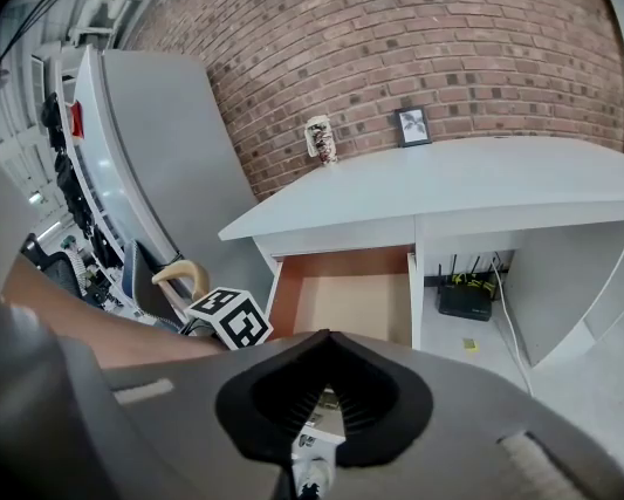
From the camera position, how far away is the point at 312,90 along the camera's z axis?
1.890 feet

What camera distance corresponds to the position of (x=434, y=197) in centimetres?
16.4

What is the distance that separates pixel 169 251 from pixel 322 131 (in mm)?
674

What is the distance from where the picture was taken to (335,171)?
493mm

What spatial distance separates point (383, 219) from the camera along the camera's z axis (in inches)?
9.49

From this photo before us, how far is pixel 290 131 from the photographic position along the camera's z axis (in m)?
0.71

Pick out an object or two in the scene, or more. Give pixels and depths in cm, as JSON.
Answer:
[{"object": "white bench", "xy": [448, 185], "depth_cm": 17.7}]

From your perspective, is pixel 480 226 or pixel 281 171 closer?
pixel 480 226

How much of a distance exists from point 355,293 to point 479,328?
71.9cm

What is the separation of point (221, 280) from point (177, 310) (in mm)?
213

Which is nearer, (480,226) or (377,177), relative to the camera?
(480,226)

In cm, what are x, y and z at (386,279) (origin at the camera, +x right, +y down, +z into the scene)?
(17.1, 6.8, 38.0)

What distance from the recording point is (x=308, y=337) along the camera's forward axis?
0.313 ft

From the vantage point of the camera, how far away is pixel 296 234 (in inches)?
12.70

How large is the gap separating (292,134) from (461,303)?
1137 mm

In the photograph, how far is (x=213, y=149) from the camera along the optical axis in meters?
0.68

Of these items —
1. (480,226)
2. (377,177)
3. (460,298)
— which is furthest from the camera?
(460,298)

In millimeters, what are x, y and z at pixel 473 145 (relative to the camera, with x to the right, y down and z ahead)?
(434, -290, 328)
